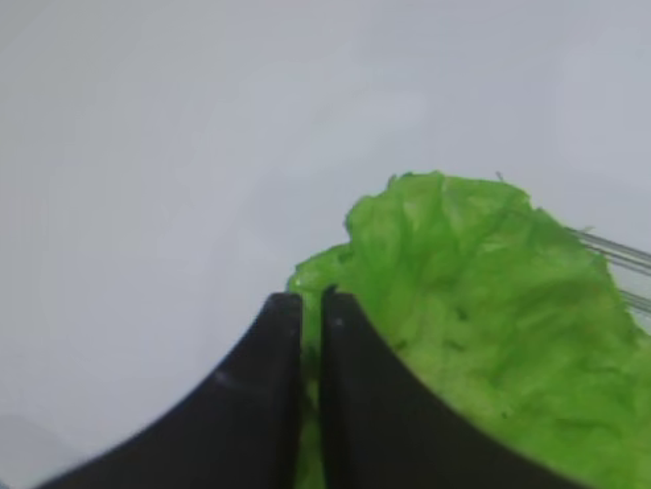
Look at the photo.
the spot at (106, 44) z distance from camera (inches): 14
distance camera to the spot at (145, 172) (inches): 12
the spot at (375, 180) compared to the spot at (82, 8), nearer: spot at (375, 180)
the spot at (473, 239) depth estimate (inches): 6
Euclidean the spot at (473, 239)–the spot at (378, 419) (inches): 3
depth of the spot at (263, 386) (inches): 3
